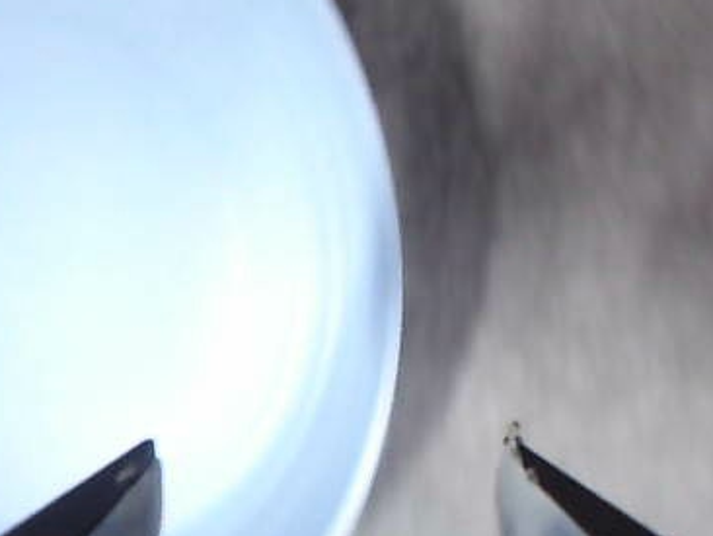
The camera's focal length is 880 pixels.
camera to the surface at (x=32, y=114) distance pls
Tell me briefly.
The distance between the lens and the surface at (x=32, y=114) is 208 millimetres.
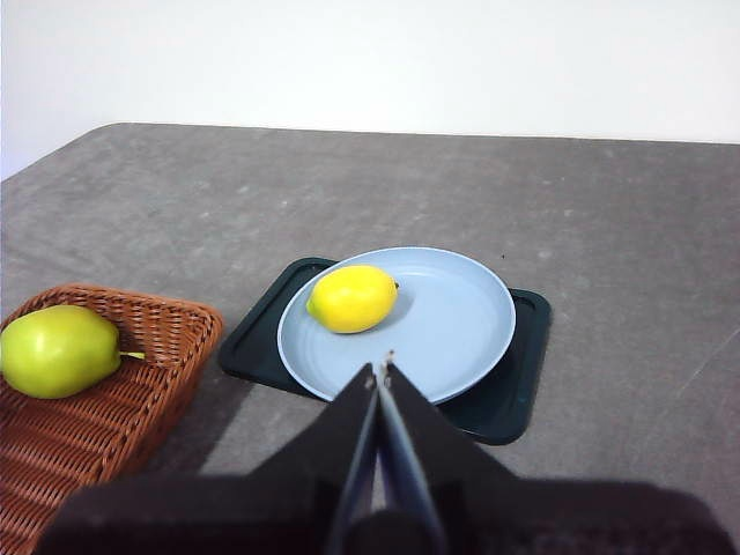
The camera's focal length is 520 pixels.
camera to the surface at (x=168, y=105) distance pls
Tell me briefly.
The distance between the lens and the surface at (x=168, y=105) is 933 millimetres.
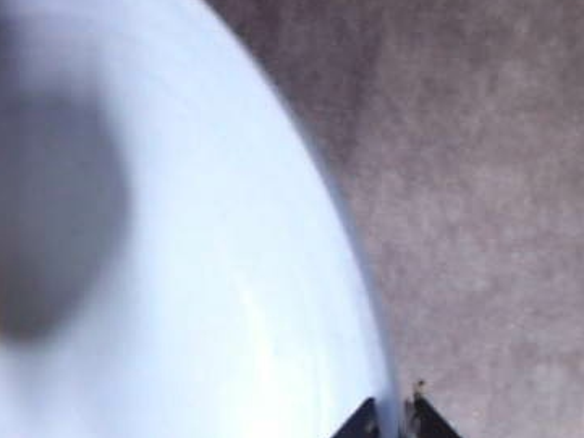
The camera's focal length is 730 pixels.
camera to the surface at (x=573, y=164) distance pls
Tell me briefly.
The distance between the lens and the surface at (x=573, y=164) is 224 millimetres.
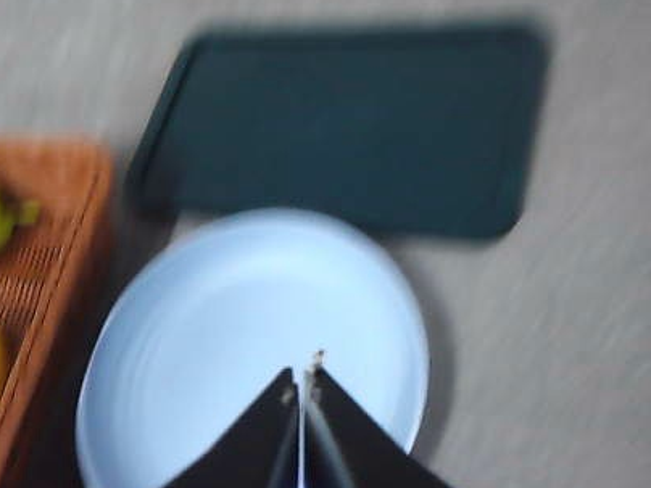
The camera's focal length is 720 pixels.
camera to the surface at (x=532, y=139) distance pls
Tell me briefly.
The distance between the lens and the surface at (x=532, y=139) is 417 millimetres.
